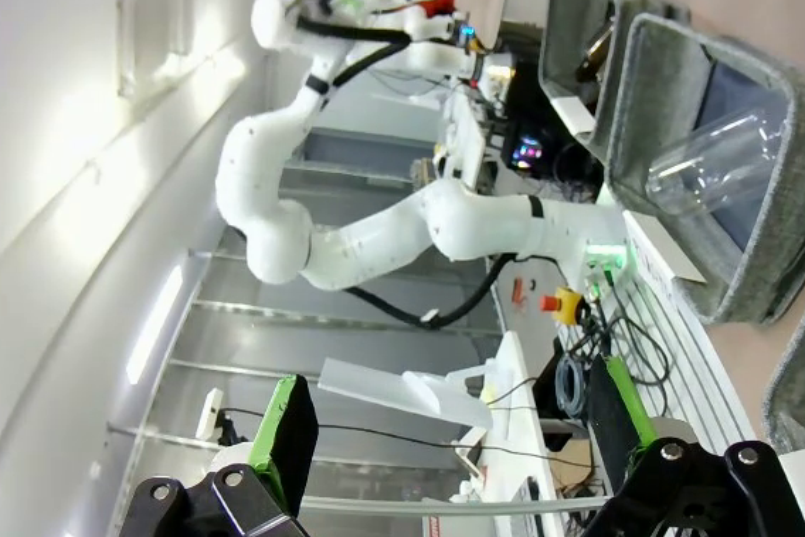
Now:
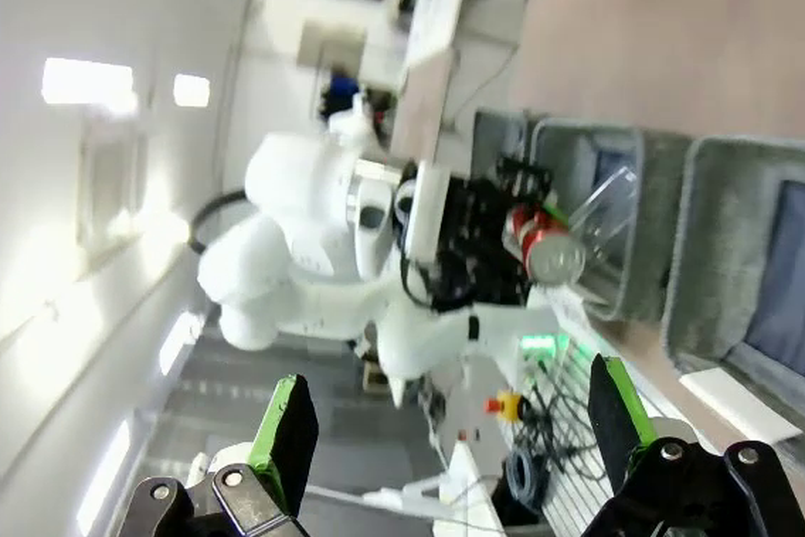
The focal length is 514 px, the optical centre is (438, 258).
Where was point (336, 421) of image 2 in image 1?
hidden
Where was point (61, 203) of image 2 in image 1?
[99, 59]
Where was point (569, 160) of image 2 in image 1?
[673, 64]
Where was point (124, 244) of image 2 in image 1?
[172, 85]
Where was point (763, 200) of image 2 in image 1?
out of view
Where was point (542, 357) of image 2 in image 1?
[609, 266]
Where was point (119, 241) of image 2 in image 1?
[167, 83]
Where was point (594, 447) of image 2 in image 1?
[651, 385]
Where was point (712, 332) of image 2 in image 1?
out of view
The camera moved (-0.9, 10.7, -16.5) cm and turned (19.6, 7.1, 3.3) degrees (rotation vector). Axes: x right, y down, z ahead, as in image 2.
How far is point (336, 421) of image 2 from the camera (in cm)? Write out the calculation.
In image 1: hidden, so can't triangulate
Estimated depth ≈ 458.9 cm
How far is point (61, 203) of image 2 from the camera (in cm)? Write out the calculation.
In image 1: (99, 59)
Lens distortion: too large to triangulate
Estimated depth ≈ 219.9 cm
